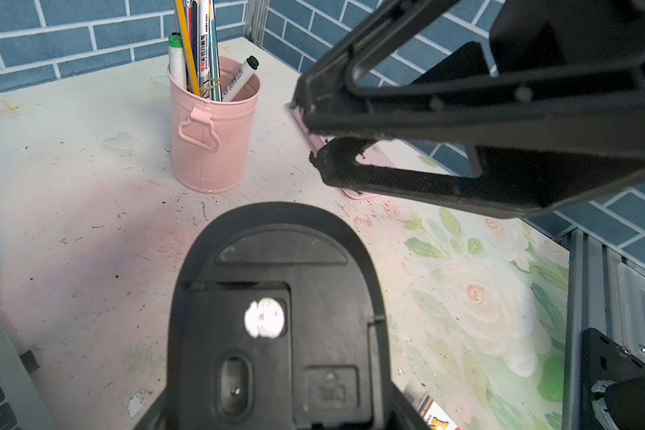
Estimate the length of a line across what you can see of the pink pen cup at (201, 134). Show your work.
Real span ≈ 8.2 cm
Opposite edges: (171, 134), (250, 134)
Apparent span = 250 - 171 = 79 px
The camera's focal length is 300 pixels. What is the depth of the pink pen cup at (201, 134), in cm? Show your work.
Distance = focal length · real span / apparent span = 300 · 8.2 / 79 = 31.1 cm
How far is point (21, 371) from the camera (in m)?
0.22
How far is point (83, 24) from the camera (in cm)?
43.4
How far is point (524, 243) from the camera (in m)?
0.46
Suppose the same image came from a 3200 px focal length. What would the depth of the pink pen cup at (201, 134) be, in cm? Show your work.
Distance = focal length · real span / apparent span = 3200 · 8.2 / 79 = 332.2 cm
